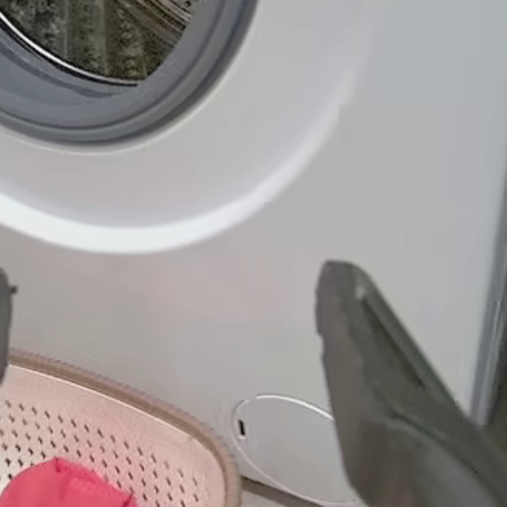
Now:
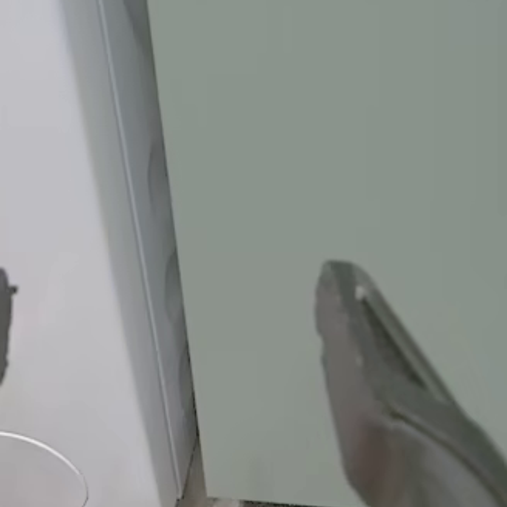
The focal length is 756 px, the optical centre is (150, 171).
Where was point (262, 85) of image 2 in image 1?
out of view
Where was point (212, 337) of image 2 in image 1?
out of view
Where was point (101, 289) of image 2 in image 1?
[476, 278]
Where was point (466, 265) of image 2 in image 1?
out of view
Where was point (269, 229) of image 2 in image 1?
out of view
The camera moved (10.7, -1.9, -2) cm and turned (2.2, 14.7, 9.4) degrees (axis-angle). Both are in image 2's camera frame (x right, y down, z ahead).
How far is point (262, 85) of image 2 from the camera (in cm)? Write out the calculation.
In image 1: out of view, so can't triangulate
Estimated depth ≈ 37.6 cm
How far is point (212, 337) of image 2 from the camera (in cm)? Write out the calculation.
In image 1: out of view, so can't triangulate
Estimated depth ≈ 47.3 cm
